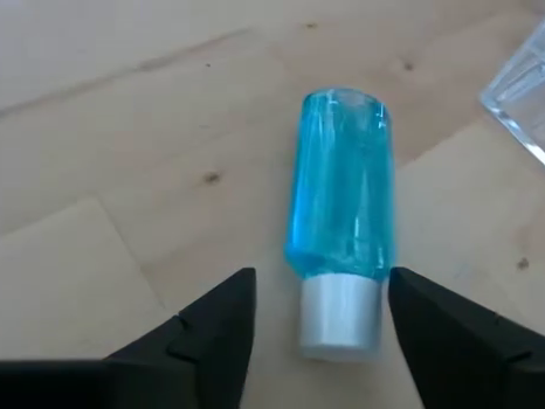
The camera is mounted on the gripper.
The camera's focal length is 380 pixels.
For the white cap, the width is 22 millimeters.
The depth of the white cap is 100 millimeters.
